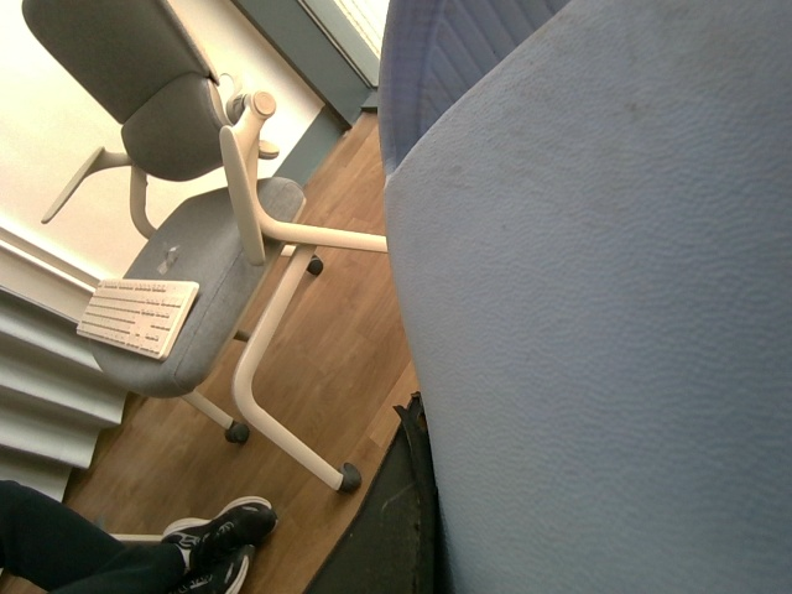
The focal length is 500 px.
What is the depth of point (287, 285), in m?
0.801
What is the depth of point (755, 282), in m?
0.080
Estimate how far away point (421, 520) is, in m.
0.068
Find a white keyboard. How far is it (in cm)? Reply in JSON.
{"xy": [137, 316], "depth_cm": 81.9}
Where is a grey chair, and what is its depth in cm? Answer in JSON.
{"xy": [199, 248], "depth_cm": 84.6}
